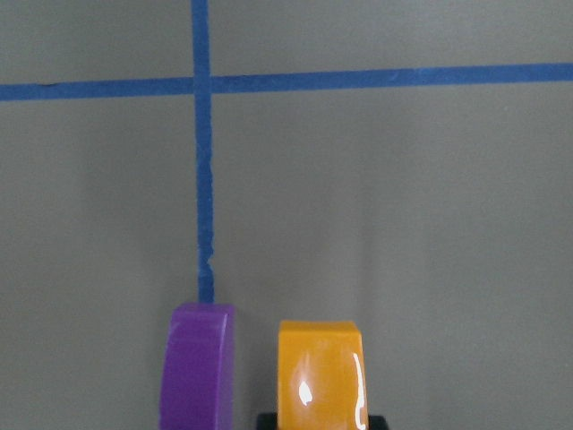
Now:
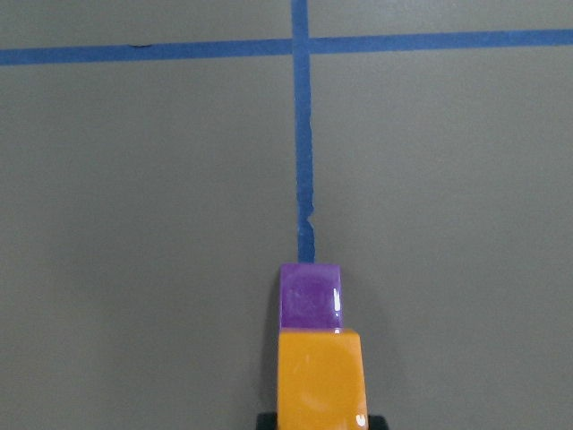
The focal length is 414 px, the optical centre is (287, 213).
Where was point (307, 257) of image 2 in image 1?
[207, 297]
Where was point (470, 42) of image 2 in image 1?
[376, 81]
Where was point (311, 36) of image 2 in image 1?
[212, 74]
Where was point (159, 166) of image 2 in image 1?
[67, 206]
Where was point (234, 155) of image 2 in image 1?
[137, 197]
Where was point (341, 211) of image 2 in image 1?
[240, 254]
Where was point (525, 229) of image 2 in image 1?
[420, 276]
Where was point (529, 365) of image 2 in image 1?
[415, 405]
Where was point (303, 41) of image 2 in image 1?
[205, 80]
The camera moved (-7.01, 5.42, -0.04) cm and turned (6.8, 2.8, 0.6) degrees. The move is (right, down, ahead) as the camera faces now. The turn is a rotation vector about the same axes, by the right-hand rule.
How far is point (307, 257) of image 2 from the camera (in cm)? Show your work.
In image 1: (207, 297)
Lens distortion: small
Corrected for the turn = (207, 297) rotated by (-6.8, -2.8, -0.6) degrees = (184, 352)
Disparity in x = 184 - 307 = -123 px
Pixels from centre = 184 - 287 = -103 px
Depth = (focal length * move right - pixels from centre * move ahead) / disparity = (414 * (-7.01) - (-103) * (-0.04)) / (-123) = (-2902.14 - 4.12) / (-123) = -2906.26 / (-123) = 23.6 cm
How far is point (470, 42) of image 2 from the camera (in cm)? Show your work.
In image 1: (376, 81)
Lens distortion: small
Corrected for the turn = (376, 81) rotated by (-6.8, -2.8, -0.6) degrees = (352, 134)
Disparity in x = 352 - 470 = -118 px
Pixels from centre = 352 - 287 = 65 px
Depth = (focal length * move right - pixels from centre * move ahead) / disparity = (414 * (-7.01) - 65 * (-0.04)) / (-118) = (-2902.14 - (-2.6)) / (-118) = -2899.54 / (-118) = 24.6 cm
